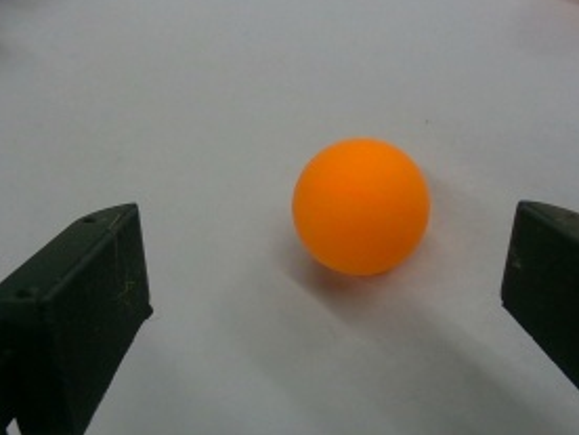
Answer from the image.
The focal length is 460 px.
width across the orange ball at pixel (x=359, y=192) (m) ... 0.04
